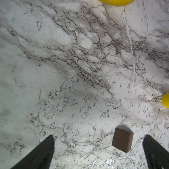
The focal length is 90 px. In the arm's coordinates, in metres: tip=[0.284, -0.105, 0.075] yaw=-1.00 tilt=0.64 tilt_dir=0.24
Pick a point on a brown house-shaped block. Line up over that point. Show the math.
Brown house-shaped block: at (122, 139)
Spot straight below the gripper: (87, 124)
Offset right in the picture ≈ 0.059 m
Offset up in the picture ≈ -0.024 m
Picture right, in the arm's axes = (cos(yaw), sin(yaw)) = (cos(-1.00), sin(-1.00)) = (0.540, -0.841)
Picture up, in the arm's axes = (-sin(yaw), cos(yaw)) = (0.841, 0.540)
Move = offset right × picture right + offset up × picture up = 0.059 × (0.540, -0.841) + (-0.024) × (0.841, 0.540) = (0.012, -0.063) m
Target = tip + move = (0.284, -0.105) + (0.012, -0.063) = (0.296, -0.168) m
Length of the move = √(0.012² + (-0.063)²) = 0.064 m
Lined up to begin with (within 0.02 m)? 0.064 ≥ 0.02, so no
